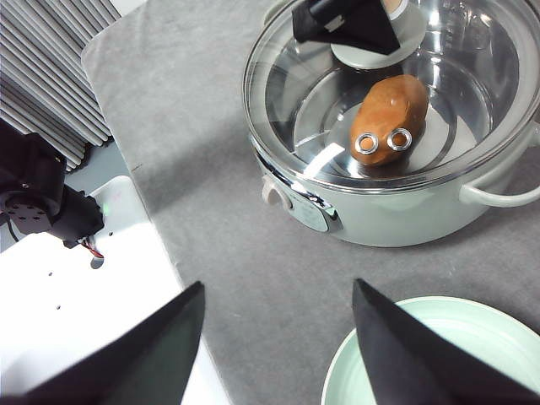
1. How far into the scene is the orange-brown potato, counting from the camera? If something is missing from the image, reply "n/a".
33.1 centimeters.
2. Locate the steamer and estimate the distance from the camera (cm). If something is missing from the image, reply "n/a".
[396, 161], 36.8 centimeters
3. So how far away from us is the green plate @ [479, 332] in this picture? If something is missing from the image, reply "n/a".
32.6 centimeters.
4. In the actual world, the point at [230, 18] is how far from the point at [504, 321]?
55.3 centimeters.
